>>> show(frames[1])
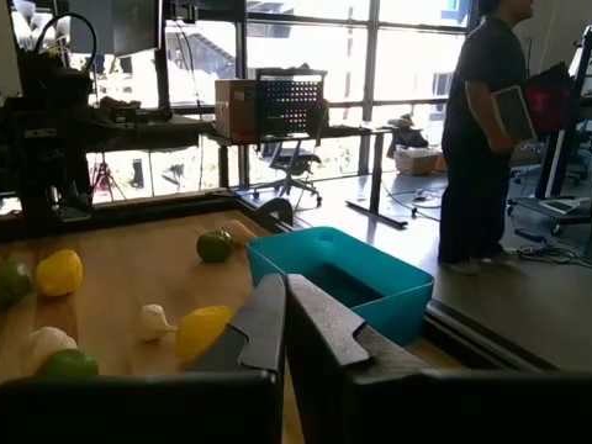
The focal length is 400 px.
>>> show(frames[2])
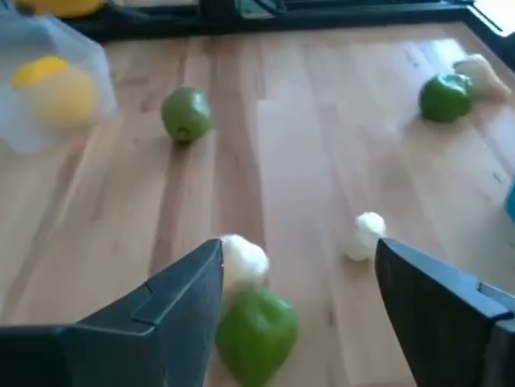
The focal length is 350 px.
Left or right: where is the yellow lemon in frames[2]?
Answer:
Left.
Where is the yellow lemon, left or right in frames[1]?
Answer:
Left.
